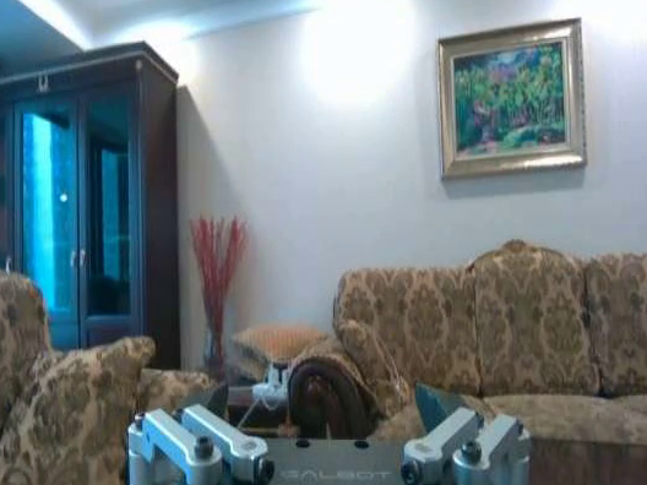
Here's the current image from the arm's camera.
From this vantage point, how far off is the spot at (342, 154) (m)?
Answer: 2.62 m
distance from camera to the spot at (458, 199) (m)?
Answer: 2.48 m
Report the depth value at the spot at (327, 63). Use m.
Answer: 2.69 m
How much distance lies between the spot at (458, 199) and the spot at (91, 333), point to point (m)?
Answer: 2.37 m
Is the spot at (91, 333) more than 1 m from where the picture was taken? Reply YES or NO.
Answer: YES
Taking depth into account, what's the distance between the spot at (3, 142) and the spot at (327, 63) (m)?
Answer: 2.37 m
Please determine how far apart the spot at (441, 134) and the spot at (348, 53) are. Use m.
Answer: 0.73 m
